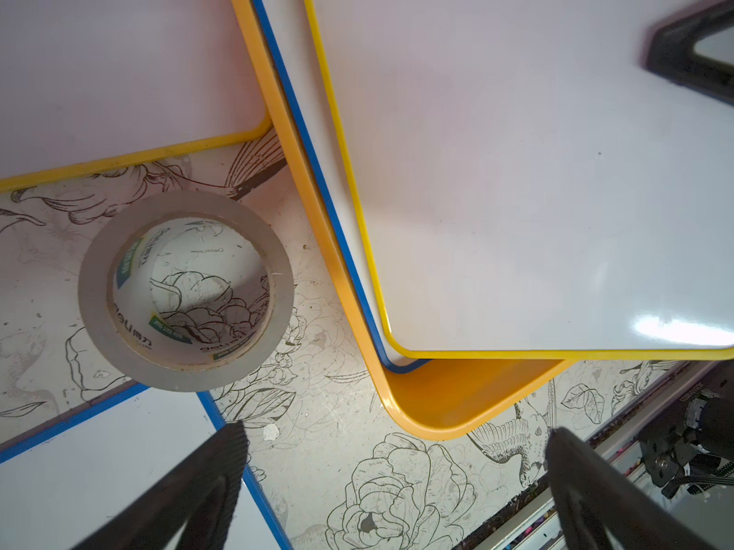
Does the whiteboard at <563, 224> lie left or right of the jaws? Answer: Right
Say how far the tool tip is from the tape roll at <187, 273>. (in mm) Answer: 186 millimetres
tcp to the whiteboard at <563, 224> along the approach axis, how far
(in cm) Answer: 7.8 centimetres
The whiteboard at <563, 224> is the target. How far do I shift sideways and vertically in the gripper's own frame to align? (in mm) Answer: Right 79 millimetres; up 40 millimetres
